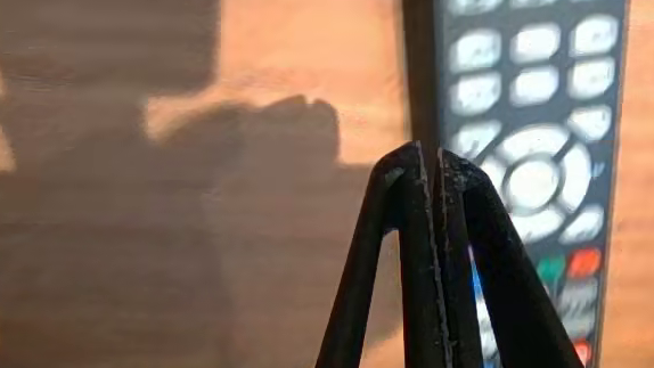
[request] Depth to the remote near [531, 119], please. No need to be exact.
[reply] 7 in
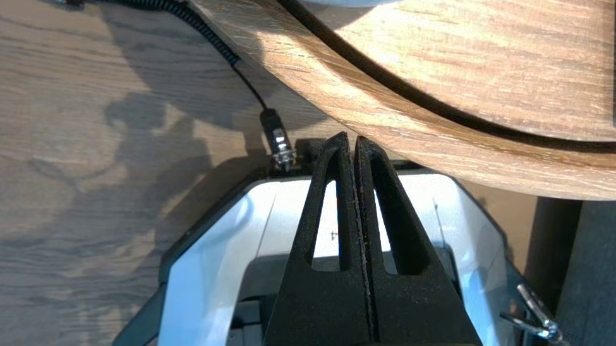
[request] Depth to the wooden floor near [39, 119], please. No need to be exact.
[reply] 26 in
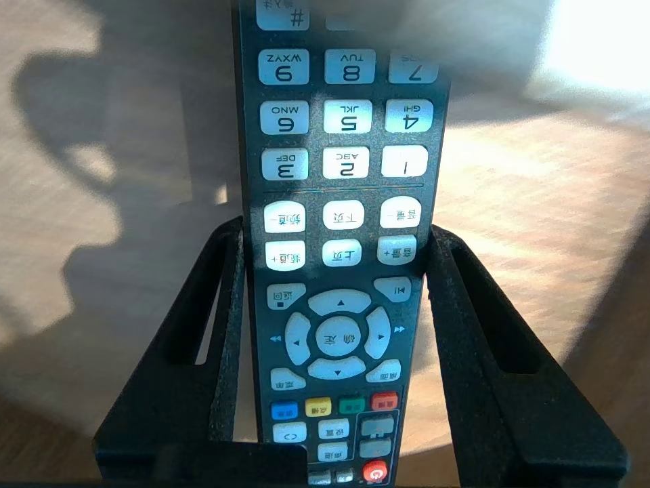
[request] Depth to point [38, 235], please. No need to be exact.
[reply] 5 in
